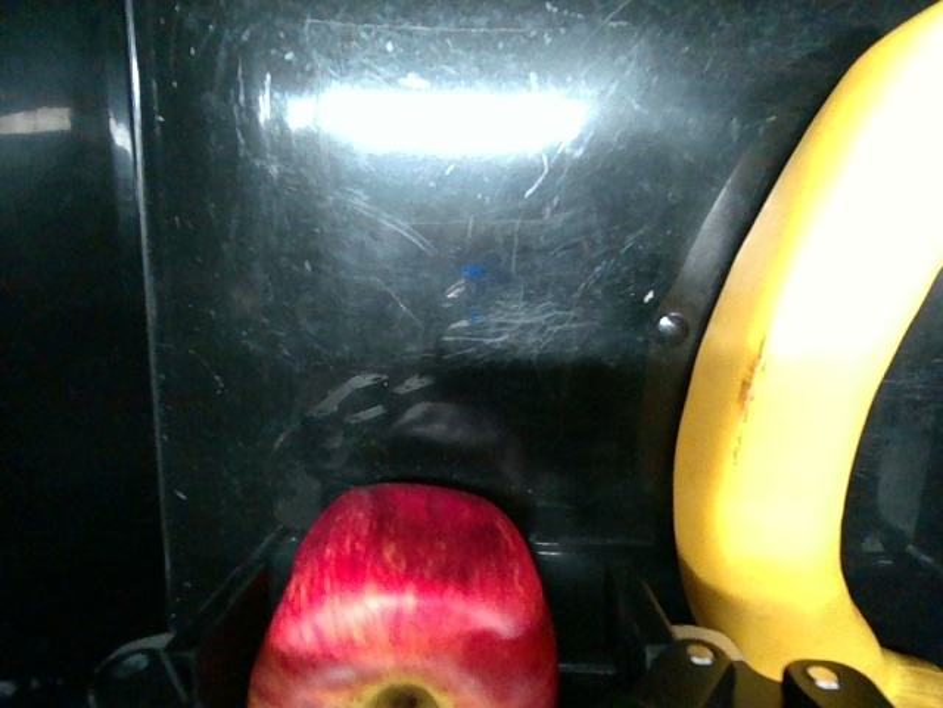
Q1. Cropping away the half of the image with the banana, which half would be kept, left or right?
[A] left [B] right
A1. A

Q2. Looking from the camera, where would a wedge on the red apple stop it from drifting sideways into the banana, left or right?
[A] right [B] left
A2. A

